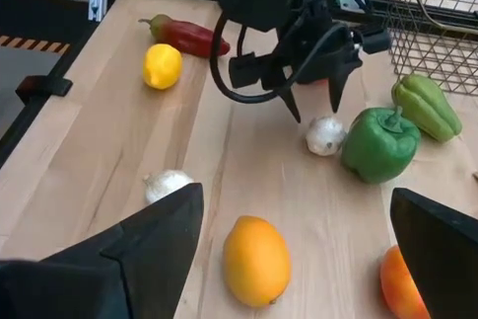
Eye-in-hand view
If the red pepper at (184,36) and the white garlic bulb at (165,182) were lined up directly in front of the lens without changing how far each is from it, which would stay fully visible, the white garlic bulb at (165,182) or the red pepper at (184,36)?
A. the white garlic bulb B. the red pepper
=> A.
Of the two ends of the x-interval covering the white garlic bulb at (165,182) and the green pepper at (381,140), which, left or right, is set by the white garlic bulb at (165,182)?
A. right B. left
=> B.
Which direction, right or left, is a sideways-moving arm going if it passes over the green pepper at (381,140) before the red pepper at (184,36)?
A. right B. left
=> B.
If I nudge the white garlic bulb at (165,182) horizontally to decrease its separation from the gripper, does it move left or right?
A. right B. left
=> A.
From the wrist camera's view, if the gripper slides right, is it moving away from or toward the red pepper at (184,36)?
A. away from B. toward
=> A.
